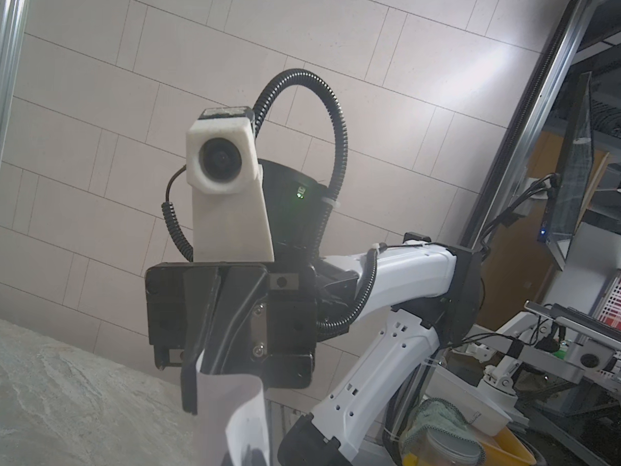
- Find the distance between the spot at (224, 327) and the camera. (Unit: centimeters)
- The camera is separated from the spot at (224, 327) by 14.8 cm.
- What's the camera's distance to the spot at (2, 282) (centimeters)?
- The camera is separated from the spot at (2, 282) by 63.2 cm.
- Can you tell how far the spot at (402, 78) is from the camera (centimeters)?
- The spot at (402, 78) has a depth from the camera of 70.6 cm.
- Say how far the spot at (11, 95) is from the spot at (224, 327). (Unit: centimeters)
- Taking depth into account, the spot at (11, 95) and the spot at (224, 327) are 77.4 cm apart.
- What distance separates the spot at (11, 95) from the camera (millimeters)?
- The z-distance from the camera to the spot at (11, 95) is 600 mm.
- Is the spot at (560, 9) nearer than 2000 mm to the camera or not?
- Yes
